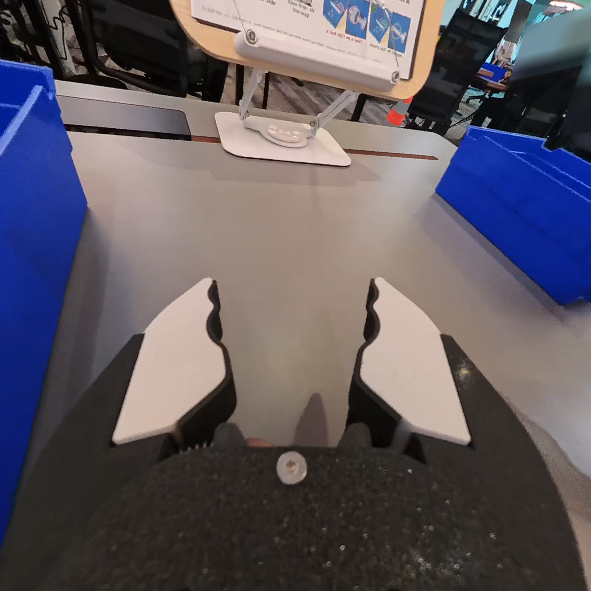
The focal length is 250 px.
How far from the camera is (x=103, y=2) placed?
1.101m

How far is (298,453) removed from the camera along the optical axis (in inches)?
2.02

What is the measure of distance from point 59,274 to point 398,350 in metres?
0.222

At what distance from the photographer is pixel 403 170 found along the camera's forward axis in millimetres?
488

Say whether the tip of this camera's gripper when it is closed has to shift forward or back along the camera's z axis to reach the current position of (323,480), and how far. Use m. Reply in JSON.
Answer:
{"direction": "back", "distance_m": 0.096}

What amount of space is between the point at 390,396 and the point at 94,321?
20.4 cm

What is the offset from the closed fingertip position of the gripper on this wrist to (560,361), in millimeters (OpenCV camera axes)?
(278, 78, 115)

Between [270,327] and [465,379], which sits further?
[270,327]

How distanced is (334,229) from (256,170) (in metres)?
0.151

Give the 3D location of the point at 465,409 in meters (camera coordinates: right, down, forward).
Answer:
(0.044, 0.029, 0.064)

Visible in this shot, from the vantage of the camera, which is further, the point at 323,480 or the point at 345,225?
the point at 345,225

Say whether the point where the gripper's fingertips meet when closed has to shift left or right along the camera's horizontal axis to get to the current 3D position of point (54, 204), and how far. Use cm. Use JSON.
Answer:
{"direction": "left", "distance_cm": 16.3}

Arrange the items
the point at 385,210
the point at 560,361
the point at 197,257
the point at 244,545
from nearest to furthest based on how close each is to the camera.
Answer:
the point at 244,545
the point at 197,257
the point at 560,361
the point at 385,210

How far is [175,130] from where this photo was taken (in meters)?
0.382

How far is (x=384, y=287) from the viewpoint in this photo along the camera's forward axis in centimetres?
11.4

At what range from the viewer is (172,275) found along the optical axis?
0.218m

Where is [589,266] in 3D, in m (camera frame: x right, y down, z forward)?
(0.340, -0.033, 0.287)

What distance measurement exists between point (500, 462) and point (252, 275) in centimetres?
21.1

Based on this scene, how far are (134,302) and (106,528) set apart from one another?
18.3 cm

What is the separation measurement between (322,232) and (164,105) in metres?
0.384

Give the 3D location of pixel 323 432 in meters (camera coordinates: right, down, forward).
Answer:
(0.019, 0.093, 0.167)

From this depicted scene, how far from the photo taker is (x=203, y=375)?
0.238 ft

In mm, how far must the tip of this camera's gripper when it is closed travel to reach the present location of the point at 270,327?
77

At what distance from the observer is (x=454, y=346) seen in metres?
0.083

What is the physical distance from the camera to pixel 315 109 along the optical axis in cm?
303.3

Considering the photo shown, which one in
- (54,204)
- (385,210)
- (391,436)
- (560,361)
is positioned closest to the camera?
(391,436)

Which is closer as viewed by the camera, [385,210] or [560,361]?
[560,361]
